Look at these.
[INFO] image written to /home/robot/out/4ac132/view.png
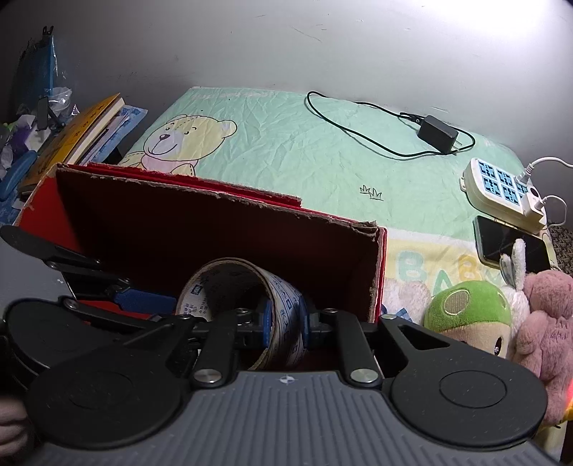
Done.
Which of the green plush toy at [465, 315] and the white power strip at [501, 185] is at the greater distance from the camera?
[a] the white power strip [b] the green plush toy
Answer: [a] the white power strip
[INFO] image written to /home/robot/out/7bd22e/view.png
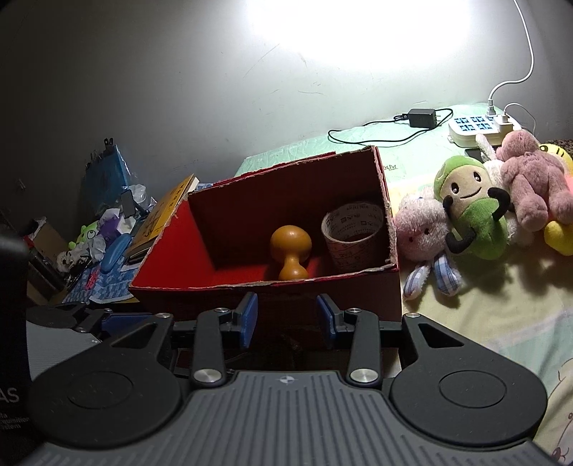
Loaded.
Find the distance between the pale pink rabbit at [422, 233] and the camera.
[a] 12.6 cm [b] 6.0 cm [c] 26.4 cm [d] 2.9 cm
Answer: [c] 26.4 cm
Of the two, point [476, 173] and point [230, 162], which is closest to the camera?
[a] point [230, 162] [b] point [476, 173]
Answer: [b] point [476, 173]
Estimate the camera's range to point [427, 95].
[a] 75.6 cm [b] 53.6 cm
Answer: [b] 53.6 cm
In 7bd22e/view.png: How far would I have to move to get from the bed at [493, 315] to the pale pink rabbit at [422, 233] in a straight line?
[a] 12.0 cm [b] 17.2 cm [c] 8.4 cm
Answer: [a] 12.0 cm
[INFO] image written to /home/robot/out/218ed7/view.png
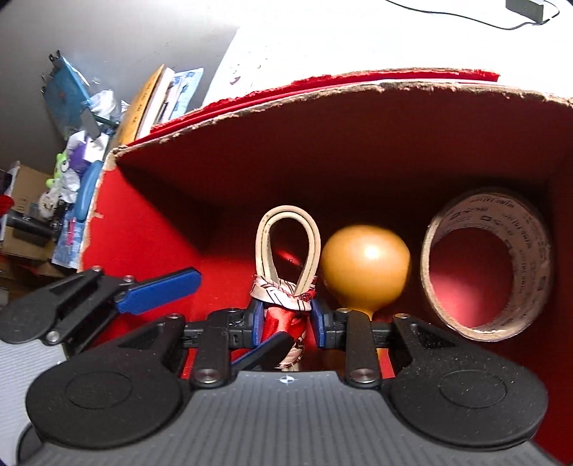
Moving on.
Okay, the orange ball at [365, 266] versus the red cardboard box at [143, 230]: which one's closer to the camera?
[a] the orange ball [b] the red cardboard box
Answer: [a] the orange ball
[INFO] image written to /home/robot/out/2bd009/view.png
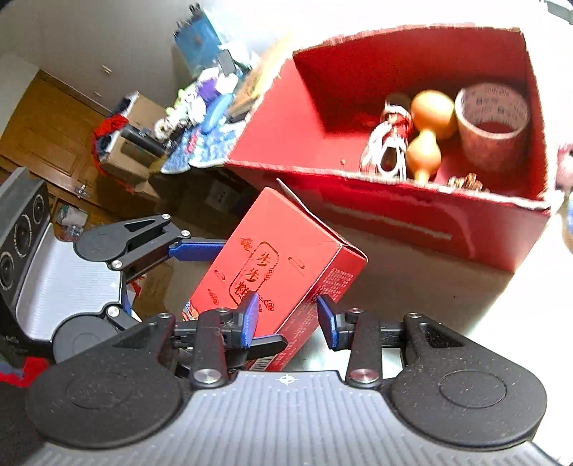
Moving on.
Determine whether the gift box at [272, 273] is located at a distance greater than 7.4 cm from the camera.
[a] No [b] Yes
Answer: [b] Yes
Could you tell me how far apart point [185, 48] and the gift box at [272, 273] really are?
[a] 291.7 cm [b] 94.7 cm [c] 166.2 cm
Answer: [b] 94.7 cm
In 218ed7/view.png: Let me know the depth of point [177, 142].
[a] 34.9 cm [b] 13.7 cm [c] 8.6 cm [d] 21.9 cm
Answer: [b] 13.7 cm
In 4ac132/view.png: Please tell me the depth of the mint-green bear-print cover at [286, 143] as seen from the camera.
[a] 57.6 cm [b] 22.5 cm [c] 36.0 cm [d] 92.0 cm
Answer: [c] 36.0 cm
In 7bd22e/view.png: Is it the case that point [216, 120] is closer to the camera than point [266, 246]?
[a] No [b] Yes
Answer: [a] No
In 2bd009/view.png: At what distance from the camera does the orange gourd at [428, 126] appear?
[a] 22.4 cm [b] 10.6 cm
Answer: [a] 22.4 cm
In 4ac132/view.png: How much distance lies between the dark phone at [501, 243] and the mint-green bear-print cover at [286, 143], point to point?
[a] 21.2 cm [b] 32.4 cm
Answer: [b] 32.4 cm
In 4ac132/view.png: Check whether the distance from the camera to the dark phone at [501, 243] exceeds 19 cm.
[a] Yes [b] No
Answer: [a] Yes
